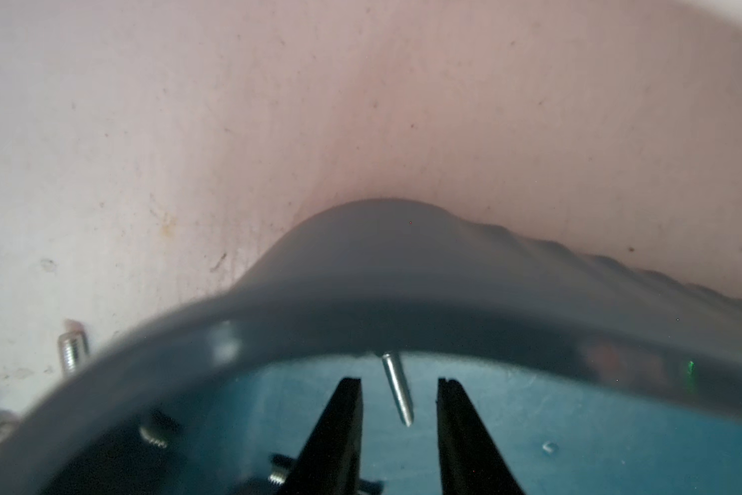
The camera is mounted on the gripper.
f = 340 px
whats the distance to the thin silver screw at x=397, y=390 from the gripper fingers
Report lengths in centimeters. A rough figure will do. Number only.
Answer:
2
